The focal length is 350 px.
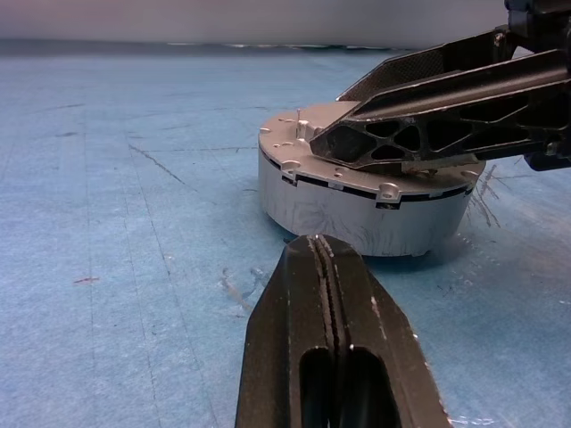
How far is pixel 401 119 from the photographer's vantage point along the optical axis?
10.6 cm

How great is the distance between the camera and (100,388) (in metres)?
0.094

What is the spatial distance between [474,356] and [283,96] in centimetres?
30.3

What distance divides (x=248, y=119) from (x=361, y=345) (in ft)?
0.840

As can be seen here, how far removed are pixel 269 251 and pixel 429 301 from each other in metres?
0.065

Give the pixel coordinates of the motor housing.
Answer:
(366,209)

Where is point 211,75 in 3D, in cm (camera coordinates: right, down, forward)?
(-9.1, -17.1, 42.0)

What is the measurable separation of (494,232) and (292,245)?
0.134 metres

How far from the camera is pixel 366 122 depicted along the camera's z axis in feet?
0.375

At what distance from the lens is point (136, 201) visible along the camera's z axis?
0.174 m

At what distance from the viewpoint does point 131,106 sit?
0.979 feet

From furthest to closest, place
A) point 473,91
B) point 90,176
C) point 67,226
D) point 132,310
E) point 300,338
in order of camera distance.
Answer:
1. point 90,176
2. point 67,226
3. point 132,310
4. point 473,91
5. point 300,338

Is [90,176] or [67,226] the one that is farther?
[90,176]

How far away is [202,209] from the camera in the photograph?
172mm

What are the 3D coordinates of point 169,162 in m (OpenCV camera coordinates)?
(-0.071, -0.034, 0.213)

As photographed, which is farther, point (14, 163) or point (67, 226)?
point (14, 163)

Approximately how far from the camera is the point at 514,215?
0.628 feet

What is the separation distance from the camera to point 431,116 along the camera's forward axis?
10.0 cm
